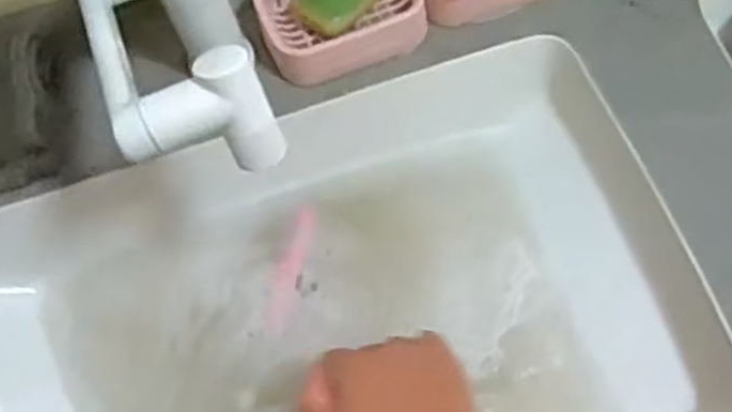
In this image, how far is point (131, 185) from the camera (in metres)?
0.657

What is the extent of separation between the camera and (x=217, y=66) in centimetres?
44.8

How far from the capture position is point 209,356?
2.139ft

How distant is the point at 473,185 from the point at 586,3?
0.589 feet

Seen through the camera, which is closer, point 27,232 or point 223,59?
point 223,59

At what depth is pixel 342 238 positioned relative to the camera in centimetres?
66.6

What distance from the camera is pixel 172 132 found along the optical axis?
0.449 meters

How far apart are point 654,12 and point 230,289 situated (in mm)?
418

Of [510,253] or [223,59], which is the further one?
[510,253]

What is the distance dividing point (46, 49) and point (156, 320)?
219 millimetres

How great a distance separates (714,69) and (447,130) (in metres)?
0.223

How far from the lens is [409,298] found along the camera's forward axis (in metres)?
0.644

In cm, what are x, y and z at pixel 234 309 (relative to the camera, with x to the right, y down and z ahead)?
(-10.3, 8.5, 66.4)

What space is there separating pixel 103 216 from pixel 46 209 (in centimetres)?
3.9

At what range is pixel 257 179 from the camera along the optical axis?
66.9cm

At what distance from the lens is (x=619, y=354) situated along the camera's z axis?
1.968 feet

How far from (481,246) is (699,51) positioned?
238mm

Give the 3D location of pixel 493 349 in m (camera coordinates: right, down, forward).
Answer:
(0.102, 0.113, 0.618)

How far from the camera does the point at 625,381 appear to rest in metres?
0.589

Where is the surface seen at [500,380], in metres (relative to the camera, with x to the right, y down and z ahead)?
(0.106, 0.135, 0.606)
